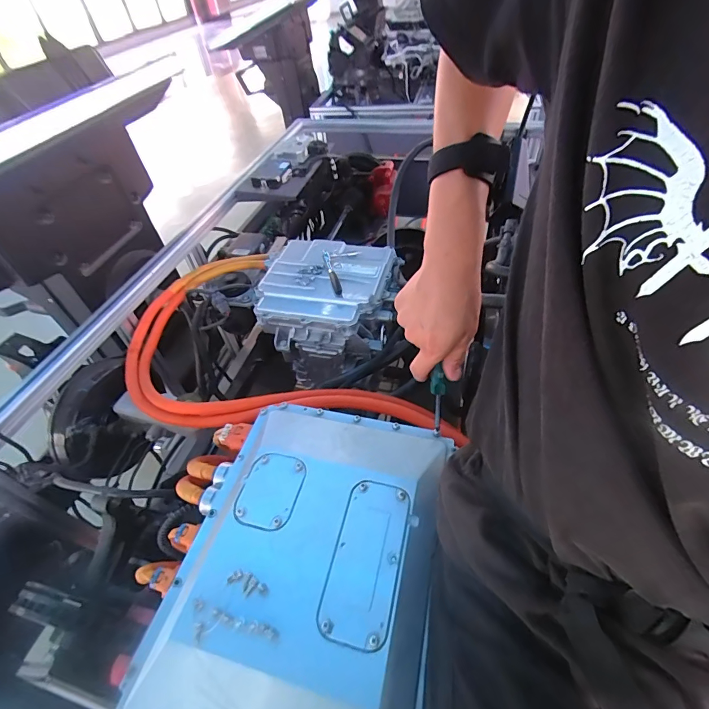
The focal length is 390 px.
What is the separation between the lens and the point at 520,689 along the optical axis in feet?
1.022

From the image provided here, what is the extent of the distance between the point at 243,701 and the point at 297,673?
2.12 inches

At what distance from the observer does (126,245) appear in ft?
3.588

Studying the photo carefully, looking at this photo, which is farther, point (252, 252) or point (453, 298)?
point (252, 252)

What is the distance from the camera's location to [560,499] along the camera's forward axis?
263mm

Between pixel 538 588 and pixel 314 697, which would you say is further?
pixel 314 697

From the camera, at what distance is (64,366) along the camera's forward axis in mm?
777

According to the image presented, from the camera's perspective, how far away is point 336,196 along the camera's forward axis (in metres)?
1.531

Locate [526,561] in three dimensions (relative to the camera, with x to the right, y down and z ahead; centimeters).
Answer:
(14.7, 17.6, 33.4)

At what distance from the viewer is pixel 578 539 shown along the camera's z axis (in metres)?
0.276

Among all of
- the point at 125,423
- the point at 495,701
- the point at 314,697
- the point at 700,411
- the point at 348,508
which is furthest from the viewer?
the point at 125,423

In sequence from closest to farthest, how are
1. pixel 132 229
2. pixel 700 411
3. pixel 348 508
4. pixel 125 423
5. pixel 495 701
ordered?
pixel 700 411, pixel 495 701, pixel 348 508, pixel 125 423, pixel 132 229

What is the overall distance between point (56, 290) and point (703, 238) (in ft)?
3.951

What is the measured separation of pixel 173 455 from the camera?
106.6 cm

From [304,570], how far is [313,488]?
3.70 inches

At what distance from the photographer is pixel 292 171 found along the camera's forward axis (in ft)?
3.848

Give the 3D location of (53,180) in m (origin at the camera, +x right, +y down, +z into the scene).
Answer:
(-0.669, -0.388, 0.868)

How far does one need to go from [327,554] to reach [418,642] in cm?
12.5

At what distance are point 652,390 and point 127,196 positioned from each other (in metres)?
1.252

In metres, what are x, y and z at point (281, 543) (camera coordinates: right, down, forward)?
(-0.085, 0.220, 0.462)

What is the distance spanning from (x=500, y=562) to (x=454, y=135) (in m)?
0.376

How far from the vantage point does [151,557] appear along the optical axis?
0.687 meters

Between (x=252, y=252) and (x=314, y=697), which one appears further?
(x=252, y=252)
